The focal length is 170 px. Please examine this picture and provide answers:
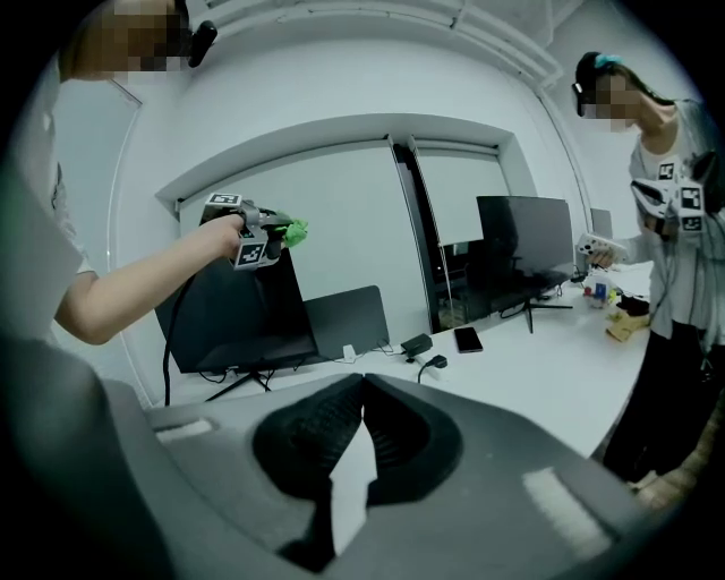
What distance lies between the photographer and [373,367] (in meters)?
0.530

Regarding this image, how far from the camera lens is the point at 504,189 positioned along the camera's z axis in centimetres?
87.8

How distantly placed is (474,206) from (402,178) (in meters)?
0.472

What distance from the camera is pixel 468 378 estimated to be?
1.194 feet

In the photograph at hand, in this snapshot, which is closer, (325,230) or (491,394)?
(491,394)

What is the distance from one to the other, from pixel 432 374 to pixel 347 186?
0.841m

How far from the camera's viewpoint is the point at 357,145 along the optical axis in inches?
28.80

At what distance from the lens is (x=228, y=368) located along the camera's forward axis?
469 millimetres

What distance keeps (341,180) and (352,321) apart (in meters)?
0.660

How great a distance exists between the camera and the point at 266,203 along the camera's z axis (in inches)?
28.24

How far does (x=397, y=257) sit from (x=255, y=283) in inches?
23.90

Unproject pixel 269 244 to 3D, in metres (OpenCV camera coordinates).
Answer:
(-0.204, -0.099, 0.335)

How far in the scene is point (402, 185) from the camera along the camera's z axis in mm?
776

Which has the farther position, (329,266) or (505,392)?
(329,266)

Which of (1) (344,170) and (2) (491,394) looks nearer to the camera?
(2) (491,394)

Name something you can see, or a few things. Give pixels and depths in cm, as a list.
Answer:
- cloth (297,233): 37.3 cm
- monitor (233,312): 43.5 cm

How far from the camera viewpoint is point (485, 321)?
2.046 feet

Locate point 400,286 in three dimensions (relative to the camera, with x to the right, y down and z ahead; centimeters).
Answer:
(17.8, -1.9, 81.4)
